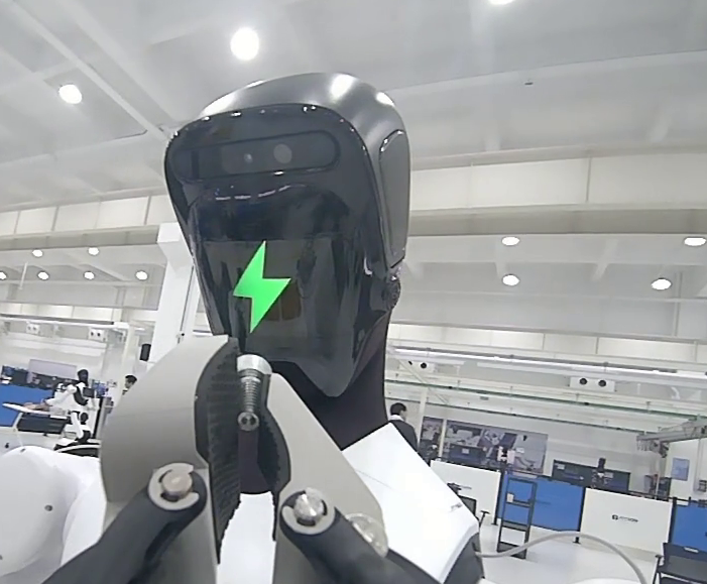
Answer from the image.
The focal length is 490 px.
Input: Depth estimate for point (508, 310), please.
[A] 7.51 meters [B] 4.54 meters [C] 2.75 meters
Output: [A]
Input: Depth estimate for the blue partition screens at (561, 506), please.
[A] 13.59 meters [B] 6.61 meters [C] 1.56 meters [D] 3.21 meters
Output: [B]
Input: Depth estimate for point (65, 386), please.
[A] 16.72 meters [B] 6.17 meters [C] 10.16 meters
Output: [B]
Input: Depth estimate for point (90, 245), please.
[A] 10.21 meters [B] 4.47 meters [C] 2.96 meters [D] 6.76 meters
Output: [D]
